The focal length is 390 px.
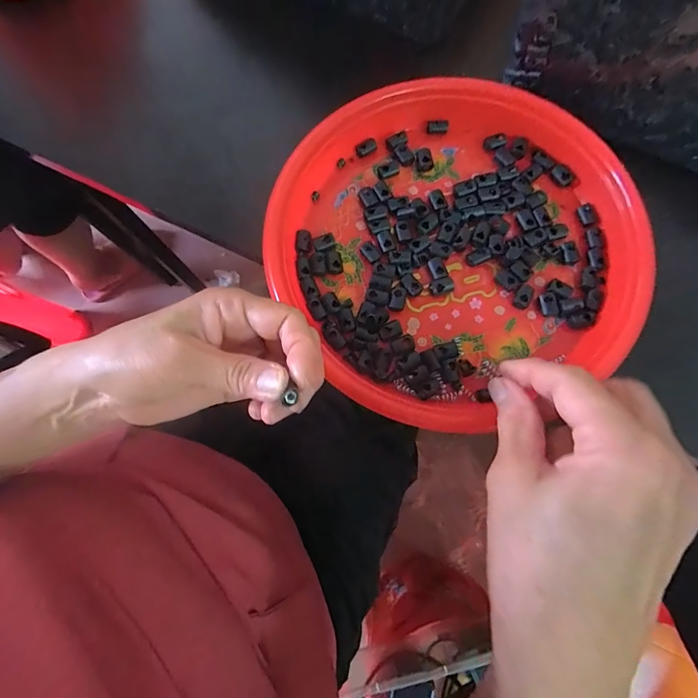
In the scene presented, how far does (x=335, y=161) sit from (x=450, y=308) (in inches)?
5.37

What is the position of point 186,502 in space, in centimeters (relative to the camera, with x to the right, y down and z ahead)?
(-12.2, 11.6, 29.6)

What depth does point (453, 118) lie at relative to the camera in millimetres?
290

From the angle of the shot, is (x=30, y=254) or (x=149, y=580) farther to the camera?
(x=30, y=254)

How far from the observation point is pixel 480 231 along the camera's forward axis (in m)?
0.268

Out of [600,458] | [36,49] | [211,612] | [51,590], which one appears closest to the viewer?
[600,458]

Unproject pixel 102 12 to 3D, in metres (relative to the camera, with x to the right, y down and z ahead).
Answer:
(-0.266, -0.364, 0.424)

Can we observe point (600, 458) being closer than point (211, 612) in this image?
Yes

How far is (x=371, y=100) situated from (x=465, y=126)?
0.073 metres

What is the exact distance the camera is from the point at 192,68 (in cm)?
50.5

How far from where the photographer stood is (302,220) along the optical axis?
274mm

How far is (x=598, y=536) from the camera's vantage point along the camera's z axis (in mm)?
130

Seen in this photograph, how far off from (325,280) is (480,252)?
10.7 centimetres

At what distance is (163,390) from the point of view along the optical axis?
0.199 metres

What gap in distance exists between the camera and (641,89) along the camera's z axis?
287 mm

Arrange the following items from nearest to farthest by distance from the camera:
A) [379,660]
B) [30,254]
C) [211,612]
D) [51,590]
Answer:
[51,590] < [211,612] < [379,660] < [30,254]

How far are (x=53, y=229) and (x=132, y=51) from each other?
15.77 inches

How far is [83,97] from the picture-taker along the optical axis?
0.518 metres

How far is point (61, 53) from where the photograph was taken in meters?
0.457

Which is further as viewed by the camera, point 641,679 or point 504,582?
point 641,679

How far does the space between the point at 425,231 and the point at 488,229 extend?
43mm

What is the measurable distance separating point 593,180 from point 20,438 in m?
0.401

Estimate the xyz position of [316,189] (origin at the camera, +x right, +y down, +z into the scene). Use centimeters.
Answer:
(-2.4, -11.5, 28.4)
